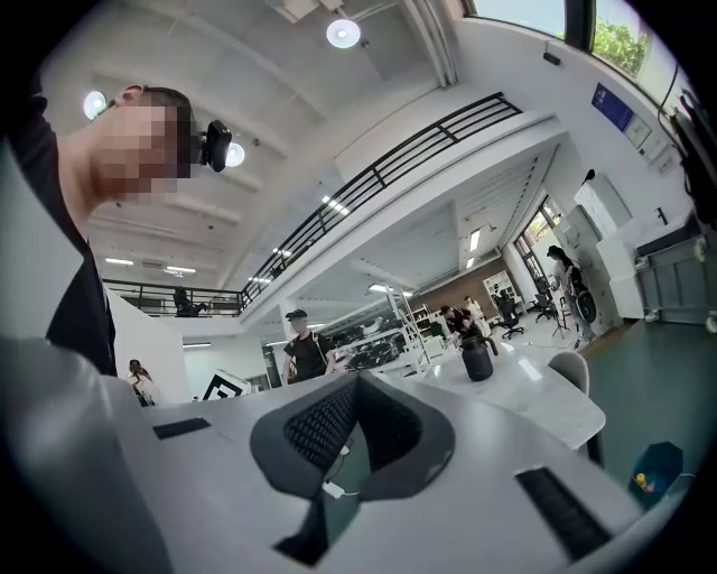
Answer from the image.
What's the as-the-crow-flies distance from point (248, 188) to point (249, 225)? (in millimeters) 1137 mm.
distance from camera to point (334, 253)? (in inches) 97.5 in.
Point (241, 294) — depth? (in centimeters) 460.0 cm.
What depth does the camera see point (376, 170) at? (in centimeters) 240.9 cm.
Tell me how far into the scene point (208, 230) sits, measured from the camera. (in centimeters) 458.2 cm.
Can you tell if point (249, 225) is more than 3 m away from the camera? Yes.
